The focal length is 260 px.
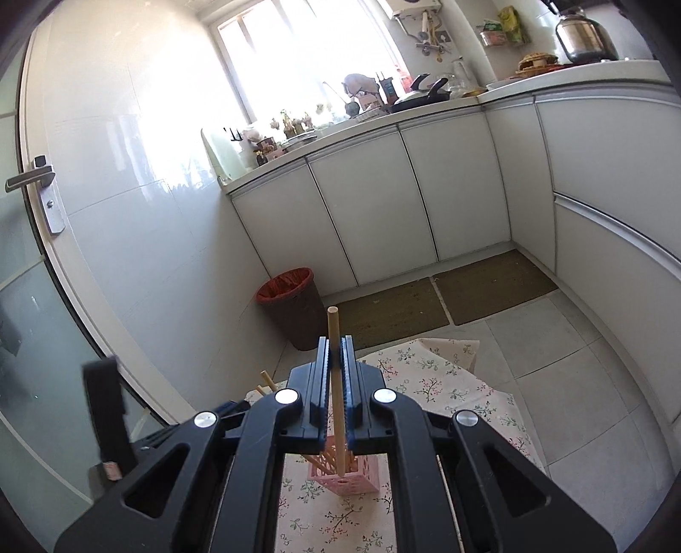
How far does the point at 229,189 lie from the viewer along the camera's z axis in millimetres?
1076

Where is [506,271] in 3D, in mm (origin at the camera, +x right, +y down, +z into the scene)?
(785, -45, 1025)

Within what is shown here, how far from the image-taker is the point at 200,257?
2.789 feet

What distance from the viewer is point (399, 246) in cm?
116.2

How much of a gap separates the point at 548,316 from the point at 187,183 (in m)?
1.436

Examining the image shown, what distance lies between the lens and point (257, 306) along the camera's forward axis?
1118 mm

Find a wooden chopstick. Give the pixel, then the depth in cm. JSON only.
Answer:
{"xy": [334, 340], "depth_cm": 12.1}

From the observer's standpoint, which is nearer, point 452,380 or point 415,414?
point 415,414

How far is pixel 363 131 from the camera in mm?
927

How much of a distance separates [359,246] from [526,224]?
2.497 ft

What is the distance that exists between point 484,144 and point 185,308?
130.1 centimetres

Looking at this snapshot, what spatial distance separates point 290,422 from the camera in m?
0.069

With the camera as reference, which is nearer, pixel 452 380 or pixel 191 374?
pixel 452 380

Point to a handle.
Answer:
[45,181]

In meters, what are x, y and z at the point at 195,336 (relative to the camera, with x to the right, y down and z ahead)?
(-0.442, 0.173, 0.728)

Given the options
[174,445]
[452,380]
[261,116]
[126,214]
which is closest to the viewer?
[174,445]

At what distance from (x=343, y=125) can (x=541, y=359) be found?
154.9 centimetres

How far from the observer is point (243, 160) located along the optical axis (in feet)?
4.260

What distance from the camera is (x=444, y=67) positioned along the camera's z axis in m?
1.099
